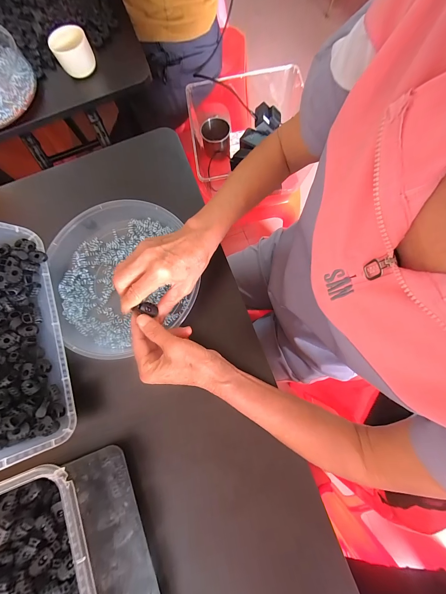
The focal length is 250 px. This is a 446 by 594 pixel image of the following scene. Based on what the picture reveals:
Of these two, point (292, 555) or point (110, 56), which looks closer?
point (292, 555)

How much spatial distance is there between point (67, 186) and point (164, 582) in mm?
648

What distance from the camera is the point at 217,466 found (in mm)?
329

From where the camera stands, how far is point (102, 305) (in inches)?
14.86

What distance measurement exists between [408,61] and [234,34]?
1068 mm

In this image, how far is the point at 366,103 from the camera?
0.633 ft

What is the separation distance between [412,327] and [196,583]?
0.395m

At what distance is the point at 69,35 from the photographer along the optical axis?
1.483 ft

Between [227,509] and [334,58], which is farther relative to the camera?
[227,509]

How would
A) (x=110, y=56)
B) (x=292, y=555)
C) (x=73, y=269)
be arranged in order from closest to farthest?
(x=292, y=555), (x=73, y=269), (x=110, y=56)

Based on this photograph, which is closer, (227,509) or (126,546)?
(126,546)

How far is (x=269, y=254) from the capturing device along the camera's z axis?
1.814 ft

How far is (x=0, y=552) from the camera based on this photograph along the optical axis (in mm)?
250

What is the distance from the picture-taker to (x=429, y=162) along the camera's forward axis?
155mm

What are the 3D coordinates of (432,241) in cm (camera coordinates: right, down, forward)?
(15.0, -4.0, 17.6)

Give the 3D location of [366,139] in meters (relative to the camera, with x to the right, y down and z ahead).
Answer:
(0.116, -0.127, 0.198)

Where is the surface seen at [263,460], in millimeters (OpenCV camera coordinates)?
(55, 218, 329)

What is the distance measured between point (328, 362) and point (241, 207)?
303mm

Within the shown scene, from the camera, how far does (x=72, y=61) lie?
0.467 meters

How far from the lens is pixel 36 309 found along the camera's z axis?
0.342m

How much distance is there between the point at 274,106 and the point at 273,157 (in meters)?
0.526

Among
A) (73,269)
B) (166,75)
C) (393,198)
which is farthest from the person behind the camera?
(166,75)

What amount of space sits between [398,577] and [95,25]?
1.282m
